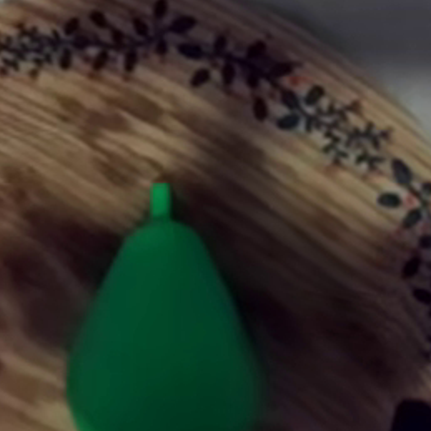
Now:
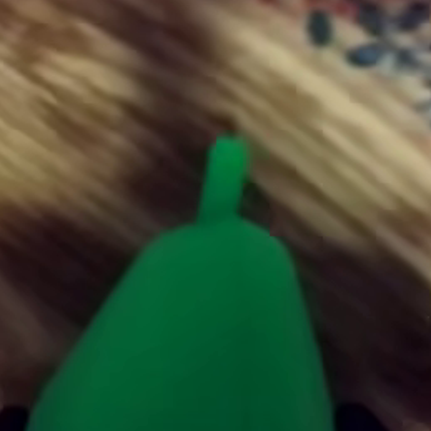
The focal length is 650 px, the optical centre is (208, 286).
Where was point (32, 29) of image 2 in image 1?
[92, 116]
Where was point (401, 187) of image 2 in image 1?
[319, 200]
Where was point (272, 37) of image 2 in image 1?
[233, 115]
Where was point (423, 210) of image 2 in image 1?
[335, 214]
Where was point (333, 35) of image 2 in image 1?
[268, 111]
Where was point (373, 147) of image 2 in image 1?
[298, 177]
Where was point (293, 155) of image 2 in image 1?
[251, 186]
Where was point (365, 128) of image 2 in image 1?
[292, 166]
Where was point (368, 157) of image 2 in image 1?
[296, 183]
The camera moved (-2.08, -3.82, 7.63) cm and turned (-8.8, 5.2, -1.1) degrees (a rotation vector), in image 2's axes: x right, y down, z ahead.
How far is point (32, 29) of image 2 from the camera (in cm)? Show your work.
Match in image 1: (92, 116)
Lens distortion: too large to triangulate
Estimated depth ≈ 12.5 cm
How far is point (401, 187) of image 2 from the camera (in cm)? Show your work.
Match in image 1: (319, 200)
Lens distortion: too large to triangulate
Estimated depth ≈ 12.5 cm
